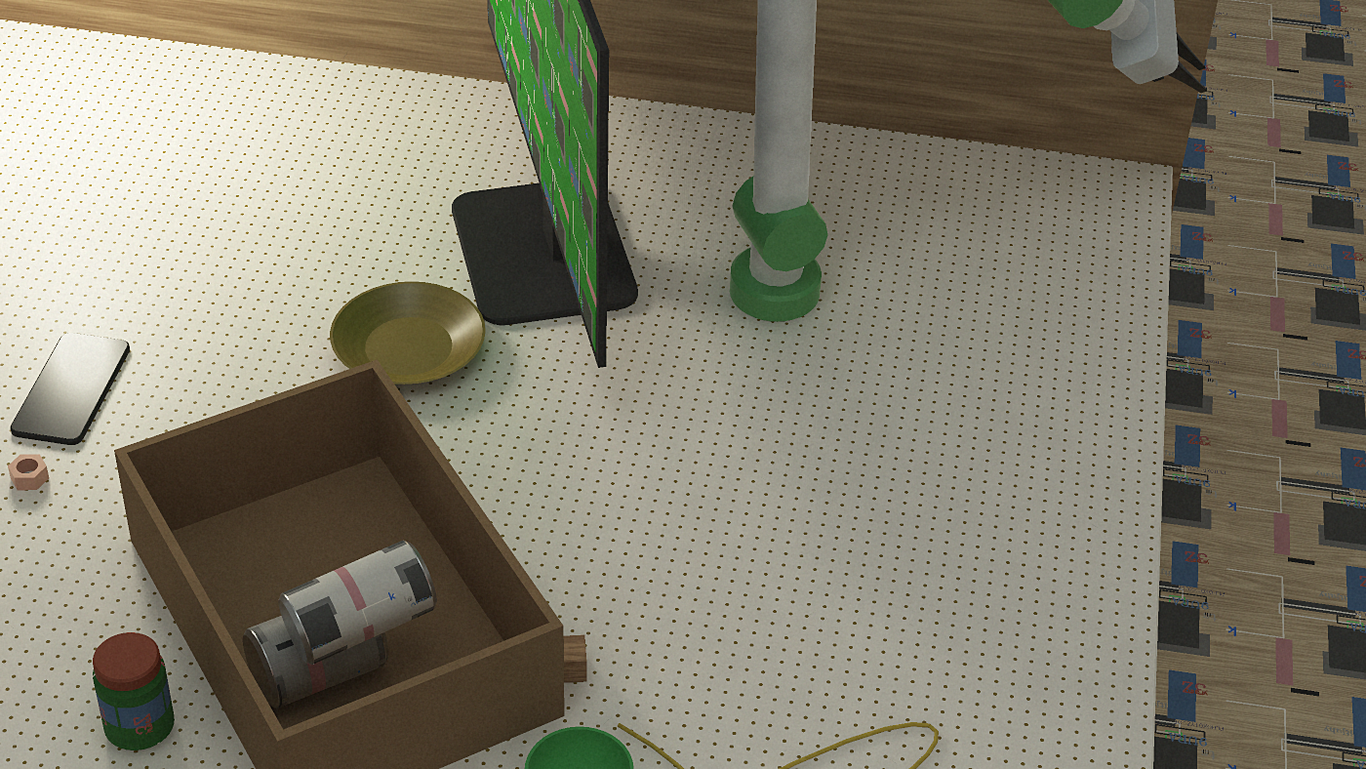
the can at <357, 601> camera range = 2.0 m
point <400, 520> camera range = 2.3 m
the monitor at <570, 174> camera range = 2.3 m
the jar at <133, 691> camera range = 2.0 m
point <232, 618> camera range = 2.2 m
